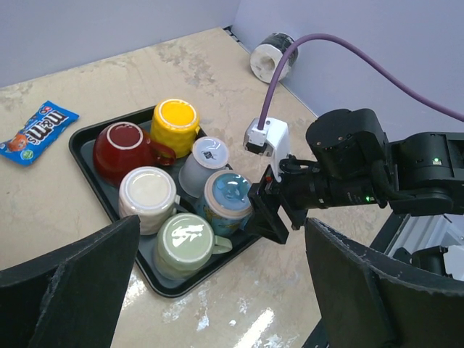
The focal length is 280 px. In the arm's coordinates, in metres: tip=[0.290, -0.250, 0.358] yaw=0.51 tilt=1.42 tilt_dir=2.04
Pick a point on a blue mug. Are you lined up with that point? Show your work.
Blue mug: at (225, 206)
Spot straight below the gripper: (165, 312)
Error right in the image ≈ 0.060 m
Error up in the image ≈ 0.129 m
Image right, in the arm's axes = (cos(yaw), sin(yaw)) = (cos(0.51), sin(0.51)) = (0.873, 0.488)
Image up, in the arm's axes = (-sin(yaw), cos(yaw)) = (-0.488, 0.873)
Move = error right × image right + error up × image up = 0.060 × (0.873, 0.488) + 0.129 × (-0.488, 0.873) = (-0.011, 0.142) m
Target = tip + move = (0.290, -0.250) + (-0.011, 0.142) = (0.279, -0.108) m
Length of the move = √((-0.011)² + 0.142²) = 0.142 m
Lined up (within 0.02 m)? 0.142 ≥ 0.02, so no
